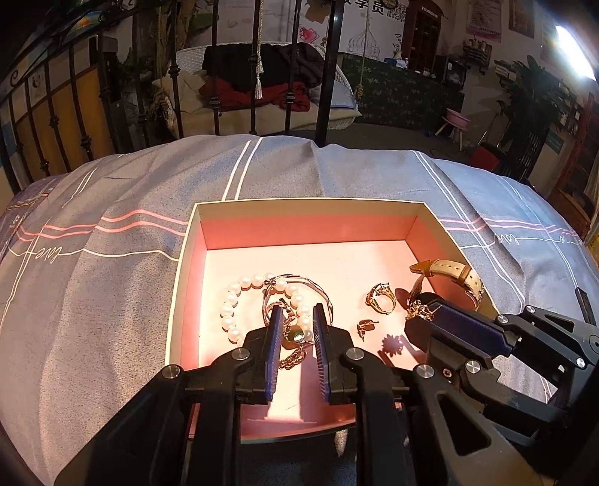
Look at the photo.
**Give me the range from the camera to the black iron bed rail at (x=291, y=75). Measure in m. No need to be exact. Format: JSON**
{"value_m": 0.53}

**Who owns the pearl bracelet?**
Can't tell from the photo.

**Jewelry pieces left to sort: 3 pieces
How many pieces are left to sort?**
There are 3 pieces left to sort.

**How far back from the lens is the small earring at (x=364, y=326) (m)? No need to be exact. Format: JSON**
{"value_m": 0.15}

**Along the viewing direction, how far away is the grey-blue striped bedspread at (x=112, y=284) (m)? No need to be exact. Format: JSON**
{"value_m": 0.14}

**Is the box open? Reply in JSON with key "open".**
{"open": true}

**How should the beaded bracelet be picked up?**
Grip it gently and lift slowly so the string doesn't snap or snag on the other jewelry.

